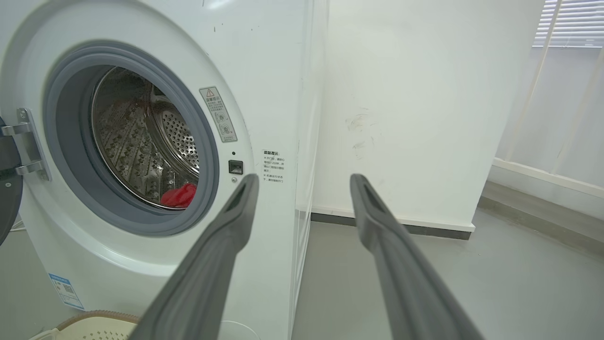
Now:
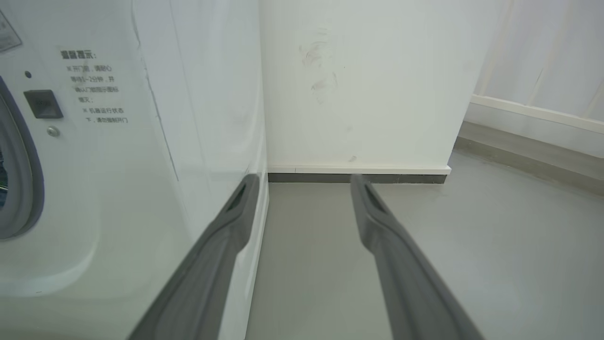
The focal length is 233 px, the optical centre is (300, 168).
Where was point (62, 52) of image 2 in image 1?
[264, 151]
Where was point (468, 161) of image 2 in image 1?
[495, 221]
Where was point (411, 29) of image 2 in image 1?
[437, 110]
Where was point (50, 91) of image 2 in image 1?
[241, 162]
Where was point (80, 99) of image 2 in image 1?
[264, 170]
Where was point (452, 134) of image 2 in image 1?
[475, 194]
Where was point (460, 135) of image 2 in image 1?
[486, 195]
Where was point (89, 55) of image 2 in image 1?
[276, 154]
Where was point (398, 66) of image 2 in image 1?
[426, 137]
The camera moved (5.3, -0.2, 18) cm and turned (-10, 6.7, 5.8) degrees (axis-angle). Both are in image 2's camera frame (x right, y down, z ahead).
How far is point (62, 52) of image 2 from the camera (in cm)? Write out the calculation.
In image 1: (264, 151)
Lens distortion: too large to triangulate
Depth: about 13.5 cm
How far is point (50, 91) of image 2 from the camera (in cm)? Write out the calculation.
In image 1: (241, 162)
Lens distortion: too large to triangulate
Depth: about 16.5 cm
